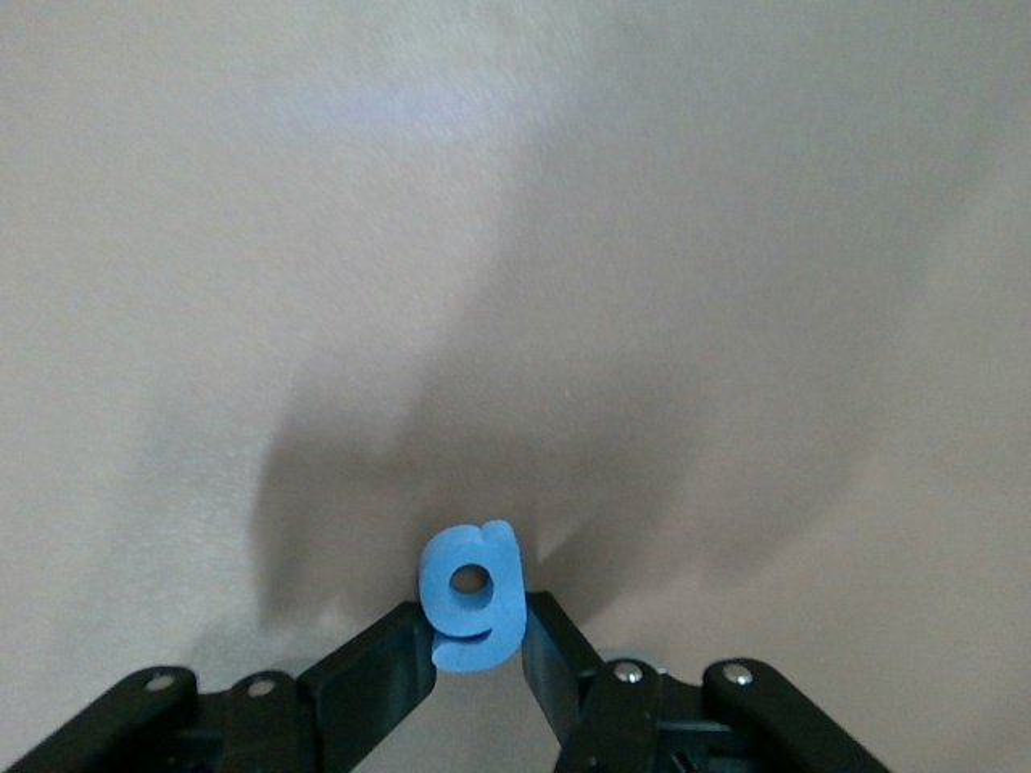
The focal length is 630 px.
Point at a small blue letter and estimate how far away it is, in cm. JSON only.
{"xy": [480, 624], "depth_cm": 14.4}
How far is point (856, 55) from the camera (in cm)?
14.0
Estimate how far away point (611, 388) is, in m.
0.149
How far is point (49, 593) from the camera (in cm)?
14.5
